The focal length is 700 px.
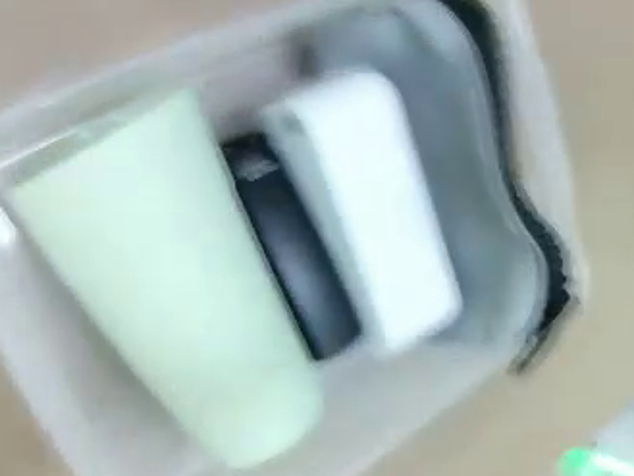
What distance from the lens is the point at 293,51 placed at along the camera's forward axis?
1.212ft

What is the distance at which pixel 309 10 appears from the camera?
0.293 metres

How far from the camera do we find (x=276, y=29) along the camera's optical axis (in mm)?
296

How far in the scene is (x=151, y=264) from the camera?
25.5cm

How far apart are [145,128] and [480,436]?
33.6 cm

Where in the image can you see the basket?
[14, 153]

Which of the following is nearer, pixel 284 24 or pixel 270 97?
pixel 284 24

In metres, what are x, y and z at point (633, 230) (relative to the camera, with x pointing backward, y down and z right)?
(-0.543, -0.010, 0.262)

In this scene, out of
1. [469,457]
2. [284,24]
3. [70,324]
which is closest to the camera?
[284,24]

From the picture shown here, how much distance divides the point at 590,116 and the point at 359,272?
280 mm

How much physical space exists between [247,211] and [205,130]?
6.6 centimetres

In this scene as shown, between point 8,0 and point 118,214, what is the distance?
13.9 cm

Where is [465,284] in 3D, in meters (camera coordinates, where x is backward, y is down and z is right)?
(-0.364, 0.024, 0.078)

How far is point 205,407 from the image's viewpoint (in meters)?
0.293

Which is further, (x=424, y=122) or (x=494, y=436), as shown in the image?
(x=494, y=436)

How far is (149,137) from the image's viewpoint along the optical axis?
0.792ft

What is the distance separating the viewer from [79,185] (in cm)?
23.5

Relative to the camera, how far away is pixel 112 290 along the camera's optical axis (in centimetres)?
25.7
